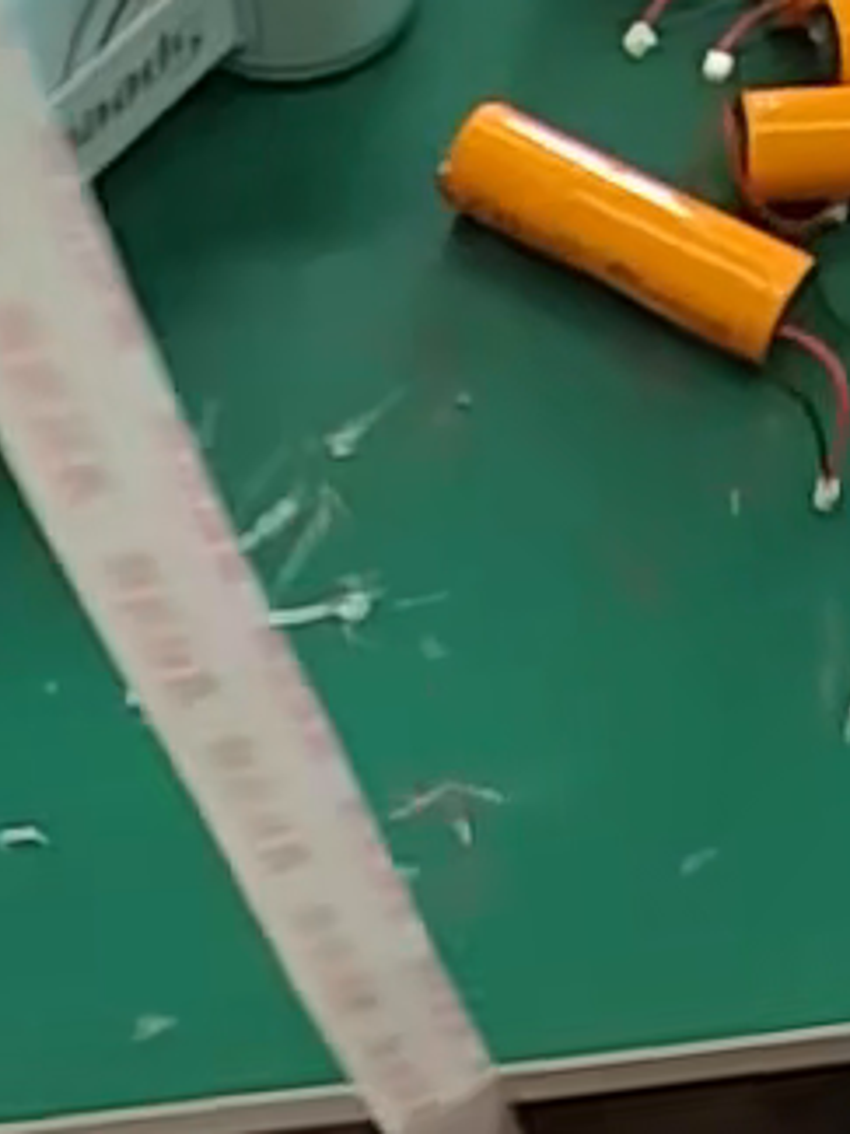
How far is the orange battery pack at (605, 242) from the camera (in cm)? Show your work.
Edges: (450, 143), (785, 311)
Physical size ≈ 7.1 cm
Apparent size = √((785 − 450)² + (311 − 143)²) = 375 px
Focal length ≈ 2030 px
Depth = focal length × physical size ÷ apparent size = 2030 × 7.1 ÷ 375 = 38.4 cm
